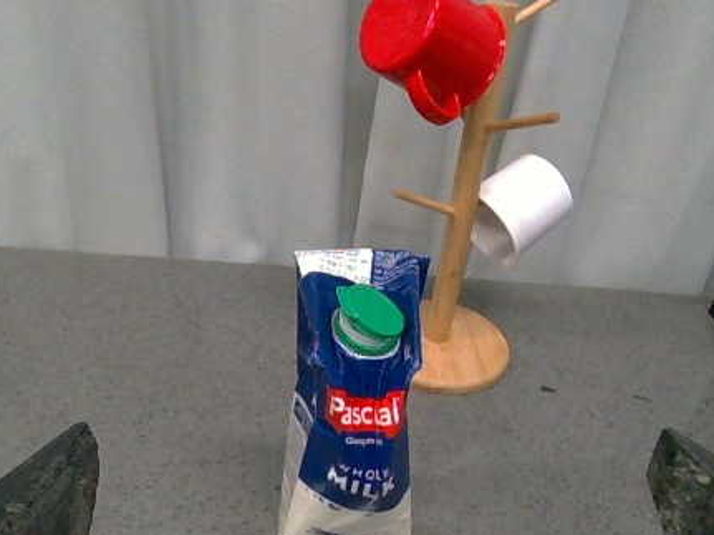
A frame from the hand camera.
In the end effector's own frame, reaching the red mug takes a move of 6.4 cm to the right, 1.9 cm up and 34.6 cm forward.
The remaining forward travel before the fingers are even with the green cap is 17.0 cm.
